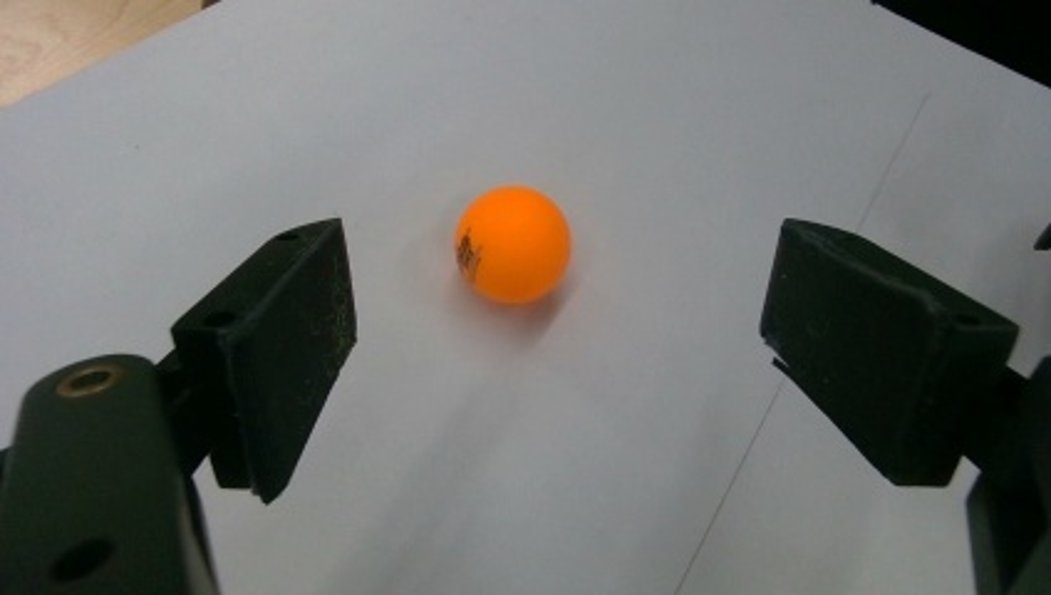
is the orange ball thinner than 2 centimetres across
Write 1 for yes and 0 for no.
0
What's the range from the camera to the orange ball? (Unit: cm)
16.8 centimetres, roughly.
